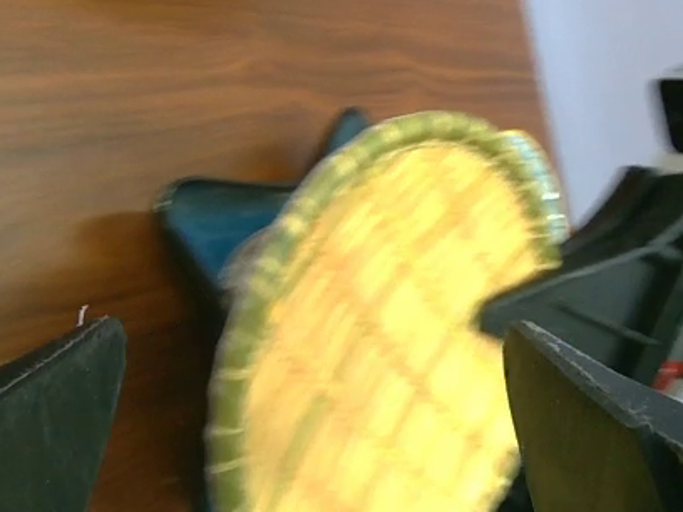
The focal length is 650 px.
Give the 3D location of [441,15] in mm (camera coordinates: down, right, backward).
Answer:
(-191, 79, -511)

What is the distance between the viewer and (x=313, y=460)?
8.17 inches

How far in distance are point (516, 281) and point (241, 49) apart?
0.187 m

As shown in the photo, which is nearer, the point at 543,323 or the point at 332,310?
the point at 332,310

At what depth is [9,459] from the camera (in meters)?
0.099

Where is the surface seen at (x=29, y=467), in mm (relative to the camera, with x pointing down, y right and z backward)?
(34, -50, -105)

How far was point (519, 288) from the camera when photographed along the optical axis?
0.264 meters

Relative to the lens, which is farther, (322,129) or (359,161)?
(322,129)

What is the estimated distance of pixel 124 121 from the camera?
282 mm

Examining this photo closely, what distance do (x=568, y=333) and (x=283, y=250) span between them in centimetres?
15.1

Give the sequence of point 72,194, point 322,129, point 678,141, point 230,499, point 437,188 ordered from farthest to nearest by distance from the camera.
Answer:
point 322,129 > point 678,141 > point 72,194 > point 437,188 > point 230,499

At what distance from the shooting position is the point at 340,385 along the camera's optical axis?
21.6 cm

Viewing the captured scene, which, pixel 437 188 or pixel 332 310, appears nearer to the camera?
pixel 332 310

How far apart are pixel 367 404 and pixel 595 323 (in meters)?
0.109

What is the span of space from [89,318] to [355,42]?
253 millimetres

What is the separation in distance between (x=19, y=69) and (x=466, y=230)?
0.601ft

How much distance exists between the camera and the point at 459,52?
0.528 metres

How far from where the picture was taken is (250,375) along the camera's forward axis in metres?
0.174

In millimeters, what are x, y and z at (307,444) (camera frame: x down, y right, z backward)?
(58, -11, -204)

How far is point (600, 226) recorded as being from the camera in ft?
0.974

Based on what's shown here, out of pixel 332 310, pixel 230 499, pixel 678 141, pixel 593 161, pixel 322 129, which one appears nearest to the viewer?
pixel 230 499

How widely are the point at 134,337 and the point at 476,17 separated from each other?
1.396ft

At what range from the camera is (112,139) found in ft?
0.907
